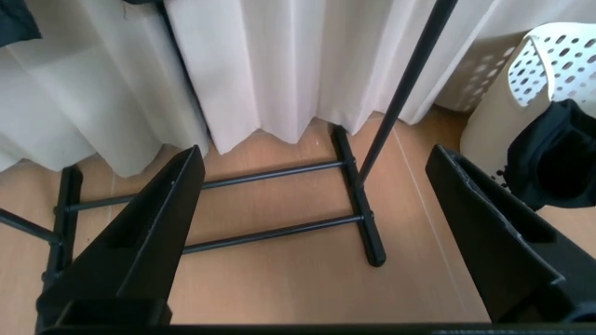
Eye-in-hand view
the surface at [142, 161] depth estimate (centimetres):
80.9
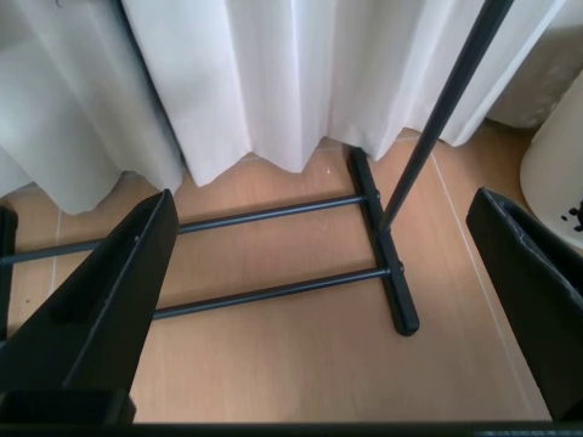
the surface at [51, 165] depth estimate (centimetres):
67.7
